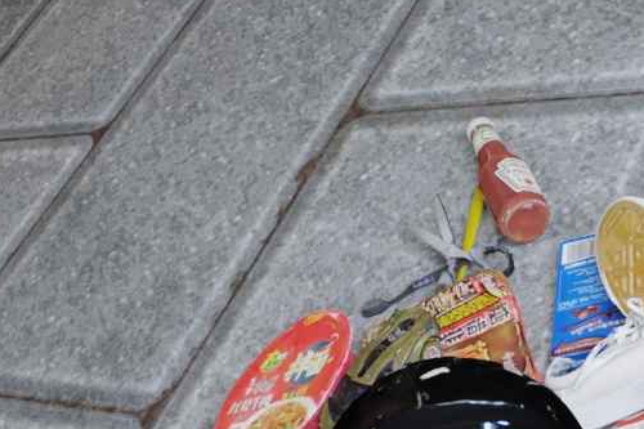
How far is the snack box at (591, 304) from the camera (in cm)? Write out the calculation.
Edges: (586, 235), (575, 368)
Physical size ≈ 13.0 cm
Size in pixels = √((586 − 575)² + (368 − 235)²) = 133 px
Focal length ≈ 1180 px
Depth = focal length × physical size ÷ size in pixels = 1180 × 13.0 ÷ 133 = 115.3 cm
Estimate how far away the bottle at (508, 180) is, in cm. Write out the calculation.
Edges: (475, 118), (534, 240)
Physical size ≈ 15.0 cm
Size in pixels = √((534 − 475)² + (240 − 118)²) = 136 px
Depth = focal length × physical size ÷ size in pixels = 1180 × 15.0 ÷ 136 = 130.1 cm
